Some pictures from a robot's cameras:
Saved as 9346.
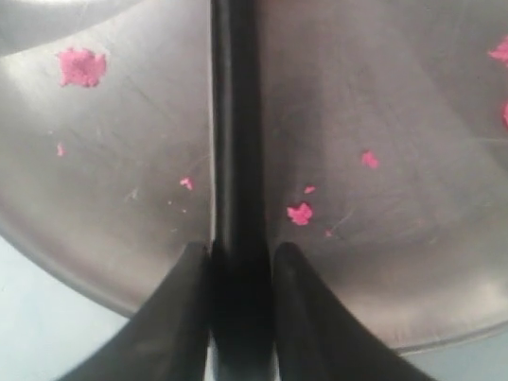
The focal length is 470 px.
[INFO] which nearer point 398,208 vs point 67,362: point 398,208
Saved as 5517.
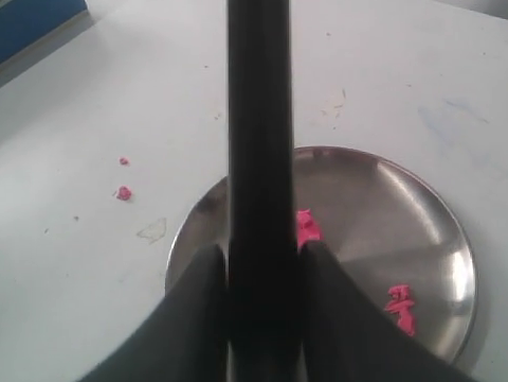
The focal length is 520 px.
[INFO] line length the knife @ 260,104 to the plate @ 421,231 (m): 0.403
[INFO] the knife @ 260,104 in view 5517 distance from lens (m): 0.108
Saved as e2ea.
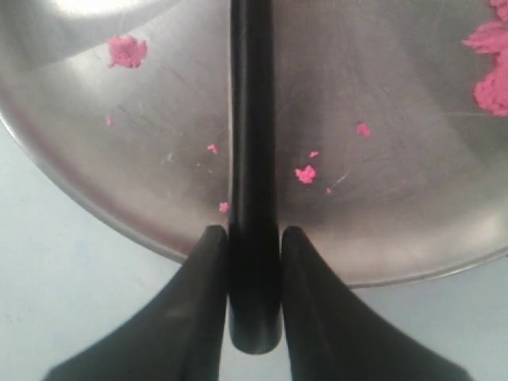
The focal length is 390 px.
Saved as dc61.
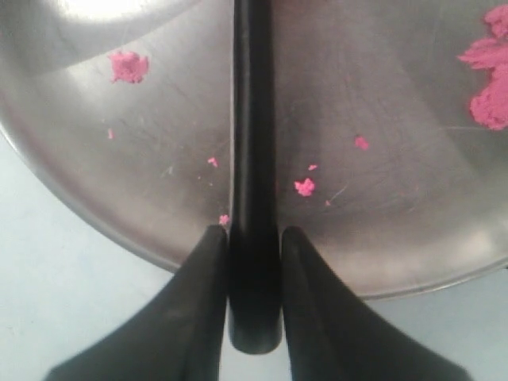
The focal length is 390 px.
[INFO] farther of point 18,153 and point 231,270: point 18,153
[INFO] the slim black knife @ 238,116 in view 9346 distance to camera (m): 0.116
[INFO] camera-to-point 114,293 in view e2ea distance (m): 0.159
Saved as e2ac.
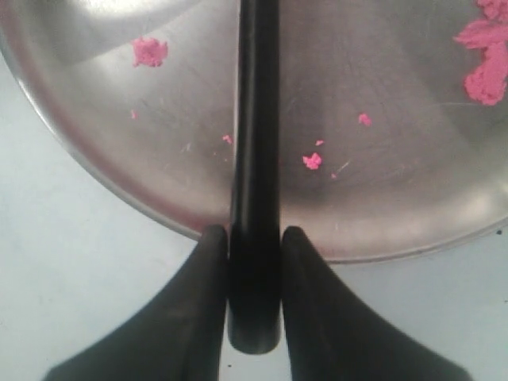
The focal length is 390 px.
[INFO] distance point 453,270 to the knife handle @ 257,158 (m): 0.100
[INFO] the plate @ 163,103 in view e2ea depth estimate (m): 0.132
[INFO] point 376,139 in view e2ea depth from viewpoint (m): 0.129
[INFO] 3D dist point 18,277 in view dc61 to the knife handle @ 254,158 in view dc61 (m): 0.115
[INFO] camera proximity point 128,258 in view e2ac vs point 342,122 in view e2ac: point 342,122 in view e2ac
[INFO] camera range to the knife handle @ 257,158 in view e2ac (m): 0.126
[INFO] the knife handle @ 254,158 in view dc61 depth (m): 0.121
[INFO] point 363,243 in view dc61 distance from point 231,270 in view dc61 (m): 0.058
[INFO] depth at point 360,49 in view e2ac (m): 0.145
